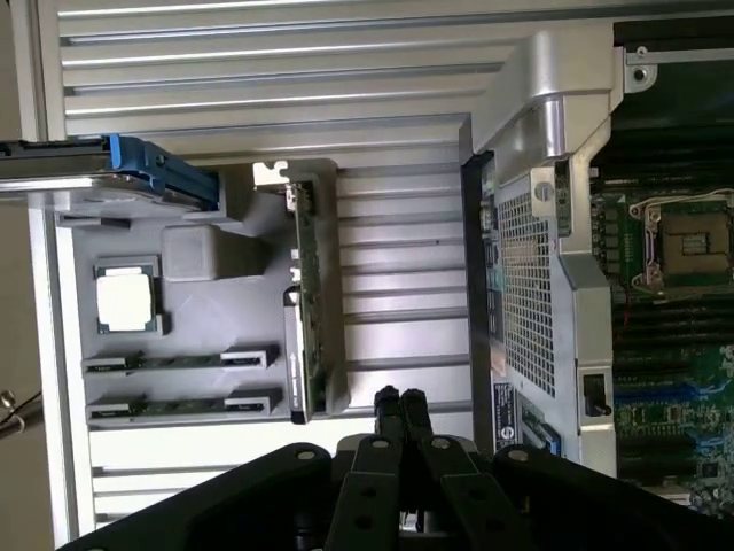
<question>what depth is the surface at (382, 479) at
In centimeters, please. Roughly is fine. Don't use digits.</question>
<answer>Nine centimetres</answer>
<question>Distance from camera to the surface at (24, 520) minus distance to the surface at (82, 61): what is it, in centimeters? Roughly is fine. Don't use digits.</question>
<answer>Ninety-two centimetres</answer>
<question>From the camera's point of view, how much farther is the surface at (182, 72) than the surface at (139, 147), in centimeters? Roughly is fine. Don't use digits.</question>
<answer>Fifteen centimetres</answer>
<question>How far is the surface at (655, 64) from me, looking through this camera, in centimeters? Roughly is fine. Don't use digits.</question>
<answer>Twenty centimetres</answer>
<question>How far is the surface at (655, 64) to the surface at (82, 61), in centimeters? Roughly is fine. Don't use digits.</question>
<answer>Forty-one centimetres</answer>
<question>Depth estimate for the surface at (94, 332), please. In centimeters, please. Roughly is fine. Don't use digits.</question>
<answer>Thirty-seven centimetres</answer>
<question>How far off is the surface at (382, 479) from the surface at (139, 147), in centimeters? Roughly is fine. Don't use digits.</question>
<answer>Twenty centimetres</answer>
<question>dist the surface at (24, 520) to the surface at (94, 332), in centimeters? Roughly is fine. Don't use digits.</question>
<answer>One hundred thirty-seven centimetres</answer>
